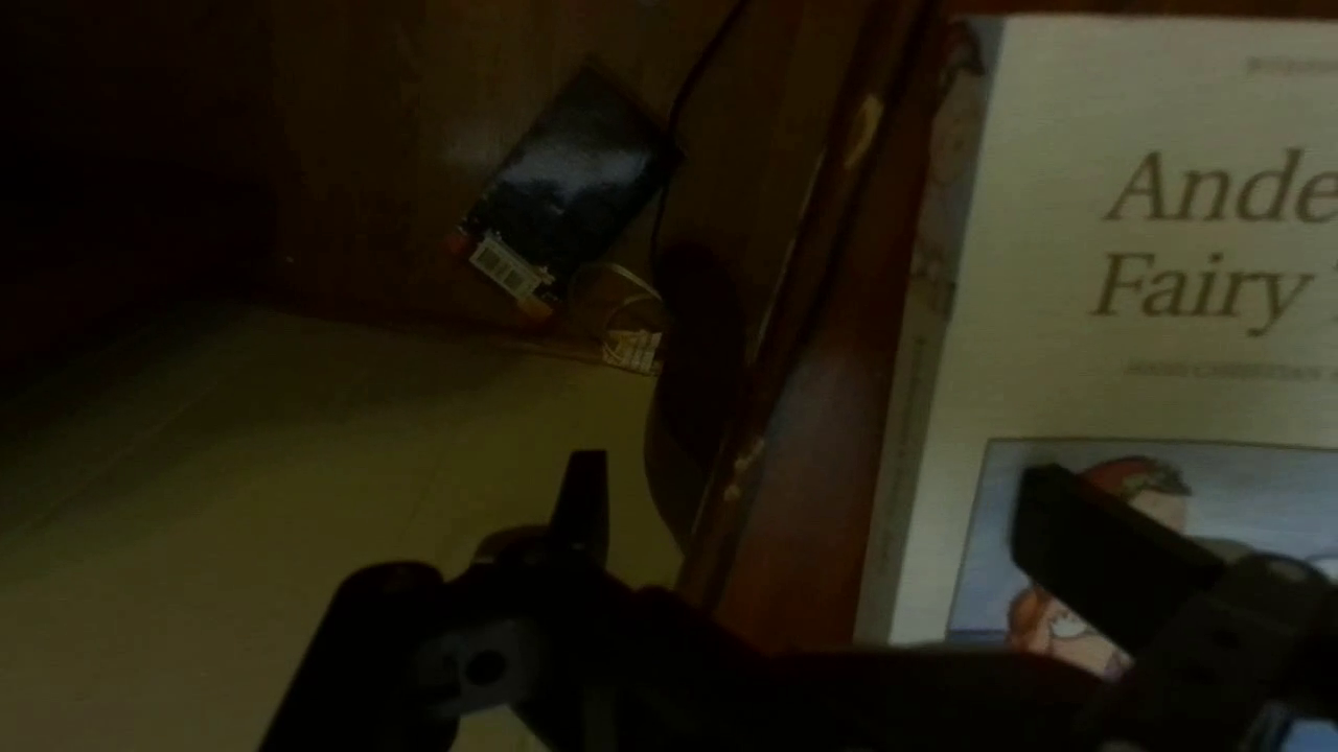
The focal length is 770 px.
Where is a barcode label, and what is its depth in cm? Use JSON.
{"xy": [494, 259], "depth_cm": 66.6}
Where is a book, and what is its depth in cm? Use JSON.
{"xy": [1116, 351], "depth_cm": 13.9}
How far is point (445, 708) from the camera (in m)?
0.106
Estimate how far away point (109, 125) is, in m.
0.628
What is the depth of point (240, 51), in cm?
60.9
